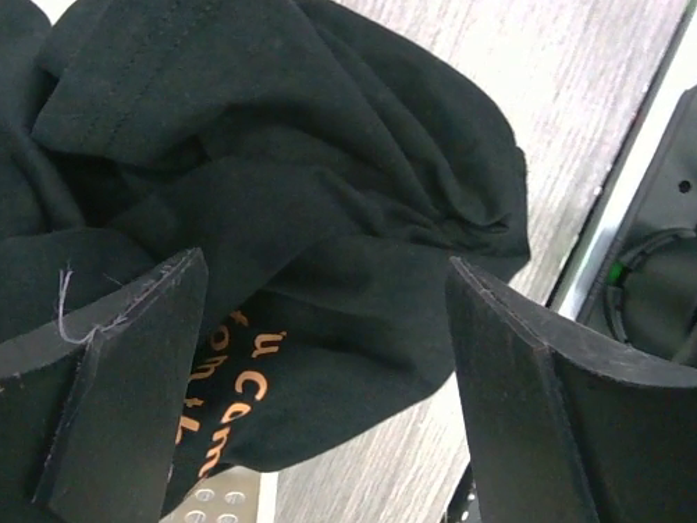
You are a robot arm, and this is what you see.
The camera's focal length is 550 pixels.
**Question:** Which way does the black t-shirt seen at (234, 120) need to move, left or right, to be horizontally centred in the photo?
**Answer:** Right.

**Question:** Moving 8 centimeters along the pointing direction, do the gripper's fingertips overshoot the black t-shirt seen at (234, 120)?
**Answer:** Yes.

